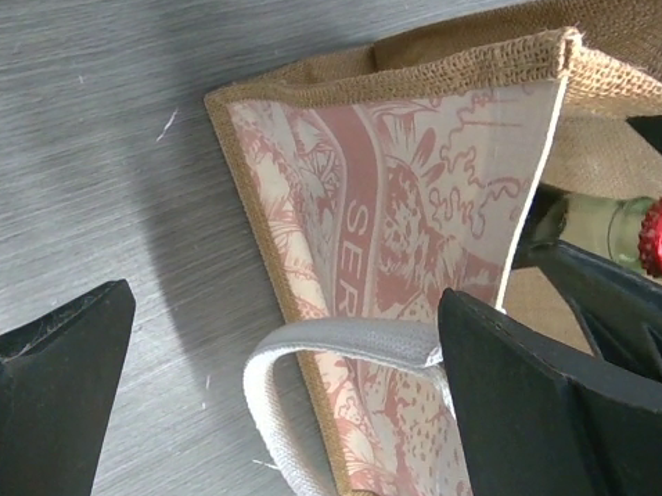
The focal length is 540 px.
Q1. Which of the cream strap handle located at (x=327, y=335) and the spot at pixel (x=547, y=317) is at the front, depth-wise?
A1. The cream strap handle located at (x=327, y=335)

Q2. How far is the cream strap handle located at (x=327, y=335) to the spot at pixel (x=140, y=266) (inches)?
A2. About 7.5 inches

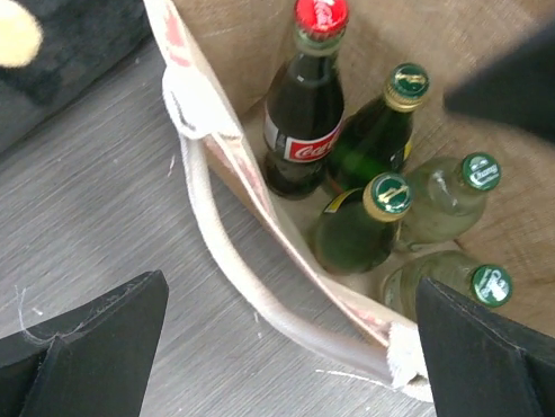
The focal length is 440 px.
Q3. Which of the red cap located at (x=321, y=11) and the spot at pixel (x=304, y=325) is at the front, depth-wise?
A3. The red cap located at (x=321, y=11)

Q4. How far is the spot at pixel (x=78, y=413) to the red cap located at (x=321, y=11) (inches)?
A4. About 7.8 inches

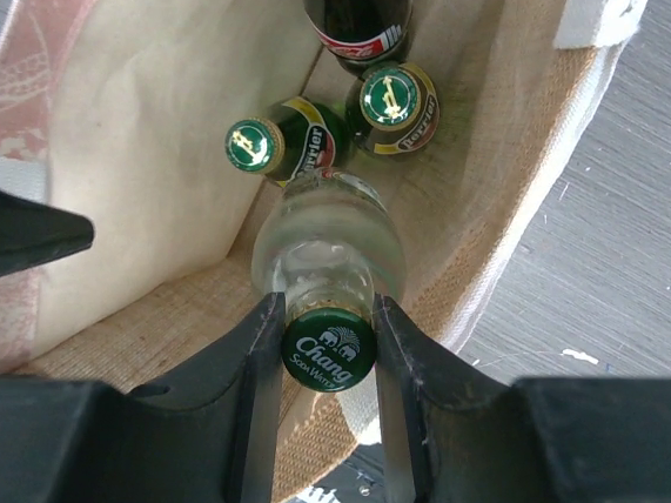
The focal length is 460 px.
Q5. Which of the bag located at (x=142, y=138) and the cola located at (x=360, y=8) is at the front, depth-wise?
A5. The cola

Q6. How far is the bag located at (x=142, y=138) to the spot at pixel (x=310, y=310) (inches)?
A6. About 7.2 inches

